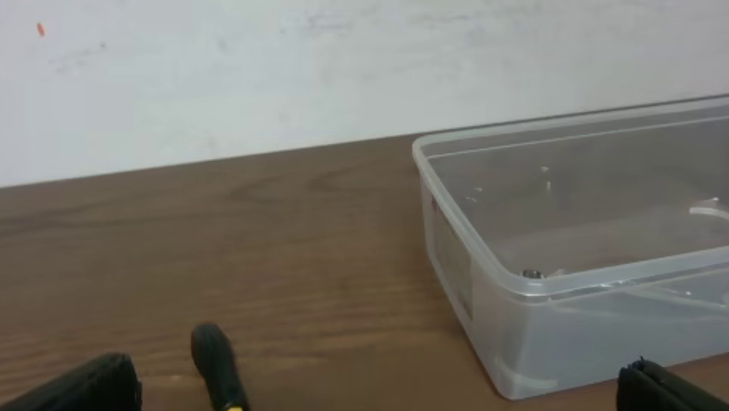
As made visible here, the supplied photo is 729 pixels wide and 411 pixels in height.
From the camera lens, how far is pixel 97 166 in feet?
1.846

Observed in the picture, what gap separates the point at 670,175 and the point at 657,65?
0.281 meters

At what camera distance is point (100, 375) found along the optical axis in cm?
8.5

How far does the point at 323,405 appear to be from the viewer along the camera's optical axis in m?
0.293

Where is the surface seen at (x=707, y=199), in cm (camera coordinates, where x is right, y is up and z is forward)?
(31.0, 0.5, 43.2)

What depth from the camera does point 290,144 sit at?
1.936 feet

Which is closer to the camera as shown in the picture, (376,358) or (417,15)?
(376,358)

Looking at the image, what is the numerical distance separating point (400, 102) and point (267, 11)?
180 mm

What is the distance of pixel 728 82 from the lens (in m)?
0.648

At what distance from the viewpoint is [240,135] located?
0.574 meters

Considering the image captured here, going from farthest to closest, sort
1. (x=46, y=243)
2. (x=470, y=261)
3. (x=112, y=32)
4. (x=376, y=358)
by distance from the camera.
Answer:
1. (x=112, y=32)
2. (x=46, y=243)
3. (x=376, y=358)
4. (x=470, y=261)

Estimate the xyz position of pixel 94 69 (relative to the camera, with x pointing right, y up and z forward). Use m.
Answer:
(-0.278, 0.141, 0.514)

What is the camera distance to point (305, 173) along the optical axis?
55.3 centimetres

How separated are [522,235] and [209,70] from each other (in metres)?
0.366

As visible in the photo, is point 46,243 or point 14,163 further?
point 14,163

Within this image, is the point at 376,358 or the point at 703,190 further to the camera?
the point at 703,190

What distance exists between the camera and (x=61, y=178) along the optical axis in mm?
564

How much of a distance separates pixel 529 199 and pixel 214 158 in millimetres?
365

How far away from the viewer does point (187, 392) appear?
0.309 m

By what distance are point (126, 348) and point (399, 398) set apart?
0.634 feet

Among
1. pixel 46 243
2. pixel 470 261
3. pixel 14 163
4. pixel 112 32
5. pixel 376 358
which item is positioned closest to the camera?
pixel 470 261

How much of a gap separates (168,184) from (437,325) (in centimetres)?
35.3

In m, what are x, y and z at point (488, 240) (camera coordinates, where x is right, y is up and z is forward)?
(0.103, -0.029, 0.406)
